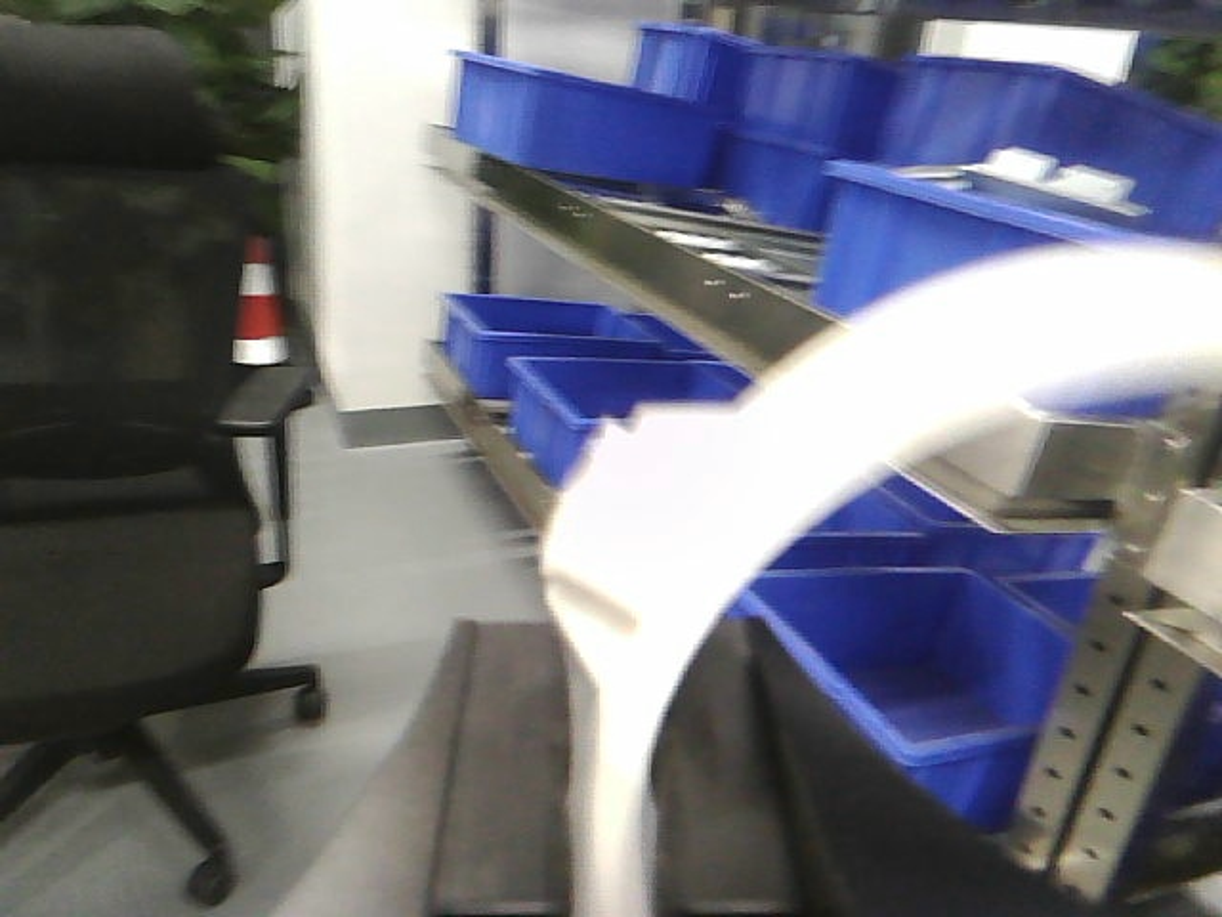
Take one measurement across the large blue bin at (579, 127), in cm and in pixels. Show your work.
True size ≈ 14.9 cm
Opposite edges: (570, 172), (590, 81)
Size in pixels = √((590 - 570)² + (172 - 81)²) = 93 px
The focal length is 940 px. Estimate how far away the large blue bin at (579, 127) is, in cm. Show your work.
Depth = focal length · true size / size in pixels = 940 · 14.9 / 93 = 150.6 cm
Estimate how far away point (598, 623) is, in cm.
8.6
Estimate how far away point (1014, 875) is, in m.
0.068
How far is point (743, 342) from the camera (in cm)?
99.9
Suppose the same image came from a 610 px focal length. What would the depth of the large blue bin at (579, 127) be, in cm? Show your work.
Depth = focal length · true size / size in pixels = 610 · 14.9 / 93 = 97.7 cm
